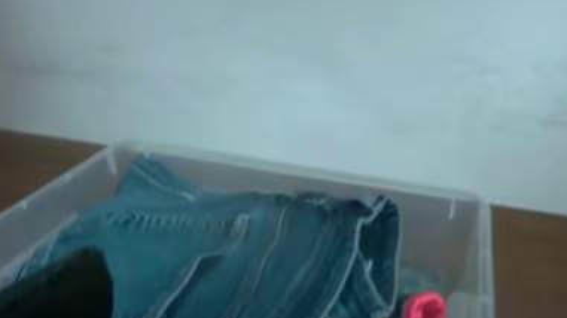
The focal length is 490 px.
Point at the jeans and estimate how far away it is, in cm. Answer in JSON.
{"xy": [253, 274], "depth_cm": 37.2}
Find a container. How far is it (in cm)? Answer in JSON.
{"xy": [445, 216], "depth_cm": 44.6}
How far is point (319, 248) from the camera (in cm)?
38.6
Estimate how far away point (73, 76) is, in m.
0.786
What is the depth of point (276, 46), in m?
0.683
